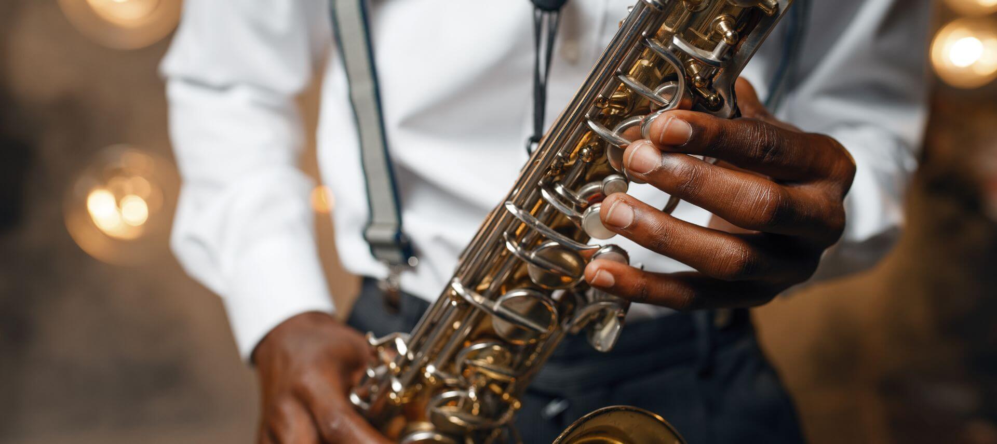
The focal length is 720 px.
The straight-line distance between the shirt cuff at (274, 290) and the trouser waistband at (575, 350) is 24.4 centimetres.
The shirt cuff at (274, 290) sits 57.7 centimetres from the camera.
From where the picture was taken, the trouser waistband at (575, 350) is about 54.9 centimetres away.
